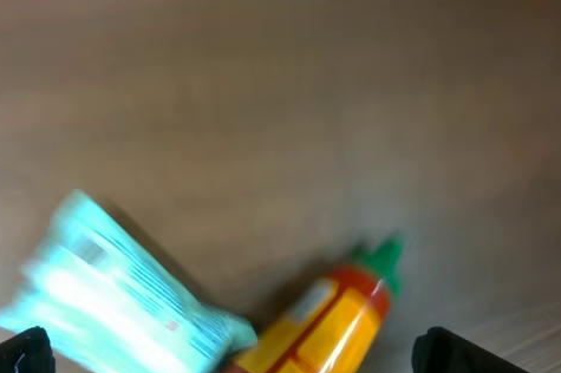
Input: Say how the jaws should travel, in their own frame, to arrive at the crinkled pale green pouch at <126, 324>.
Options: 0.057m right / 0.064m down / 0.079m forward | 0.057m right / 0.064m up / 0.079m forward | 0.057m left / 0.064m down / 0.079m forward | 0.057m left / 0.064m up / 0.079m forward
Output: 0.057m left / 0.064m down / 0.079m forward
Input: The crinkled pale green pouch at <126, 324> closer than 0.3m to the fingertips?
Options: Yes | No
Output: Yes
